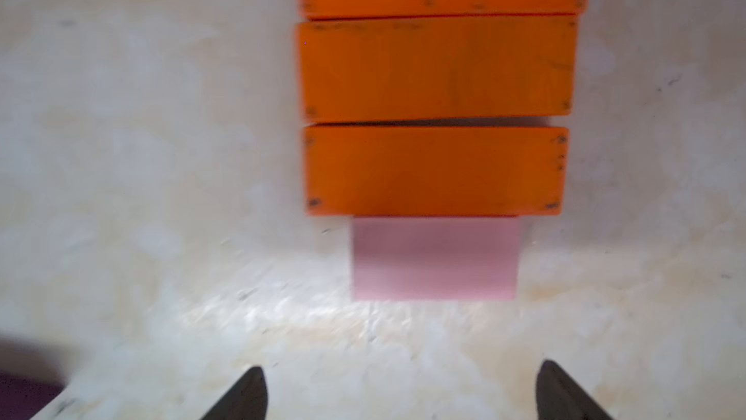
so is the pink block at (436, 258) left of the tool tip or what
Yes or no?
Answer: no
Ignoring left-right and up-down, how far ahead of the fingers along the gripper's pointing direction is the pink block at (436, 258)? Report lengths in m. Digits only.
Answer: 0.043
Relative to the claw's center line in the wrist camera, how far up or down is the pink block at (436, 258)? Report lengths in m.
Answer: up 0.012
